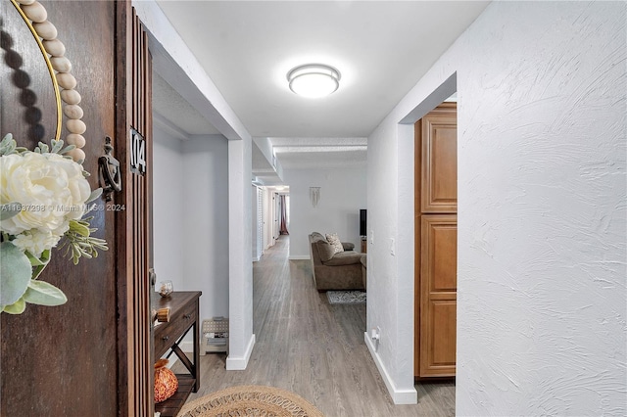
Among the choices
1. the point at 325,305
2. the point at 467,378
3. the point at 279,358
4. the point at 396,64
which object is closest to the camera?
the point at 467,378

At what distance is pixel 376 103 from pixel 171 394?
239cm

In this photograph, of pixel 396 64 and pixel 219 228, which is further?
pixel 219 228

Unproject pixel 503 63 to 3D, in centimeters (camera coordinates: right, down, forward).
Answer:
(66, -51, 99)

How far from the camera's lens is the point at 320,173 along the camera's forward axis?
775cm

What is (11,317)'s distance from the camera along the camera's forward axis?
1.71ft

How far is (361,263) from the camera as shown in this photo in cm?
492

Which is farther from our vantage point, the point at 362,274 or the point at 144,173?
the point at 362,274

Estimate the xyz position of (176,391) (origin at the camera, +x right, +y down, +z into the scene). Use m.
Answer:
(-0.88, 1.18, 1.82)

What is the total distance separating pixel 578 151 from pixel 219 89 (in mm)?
1816

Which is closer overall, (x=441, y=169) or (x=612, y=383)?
(x=612, y=383)

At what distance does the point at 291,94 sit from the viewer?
1.91m

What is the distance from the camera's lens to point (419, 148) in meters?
2.29

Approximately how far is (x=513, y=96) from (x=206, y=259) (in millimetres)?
2932

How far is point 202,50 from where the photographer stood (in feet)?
4.50

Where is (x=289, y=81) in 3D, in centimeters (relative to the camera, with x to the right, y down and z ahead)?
(-14, -75, 168)

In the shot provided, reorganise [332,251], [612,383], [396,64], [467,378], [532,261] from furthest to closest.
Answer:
1. [332,251]
2. [396,64]
3. [467,378]
4. [532,261]
5. [612,383]

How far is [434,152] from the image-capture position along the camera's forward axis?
230 centimetres

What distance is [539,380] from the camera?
84 centimetres

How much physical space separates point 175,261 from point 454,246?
2.64 meters

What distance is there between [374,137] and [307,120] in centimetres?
75

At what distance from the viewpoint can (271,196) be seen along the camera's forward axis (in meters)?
11.5

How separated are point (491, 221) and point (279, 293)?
4.27 metres
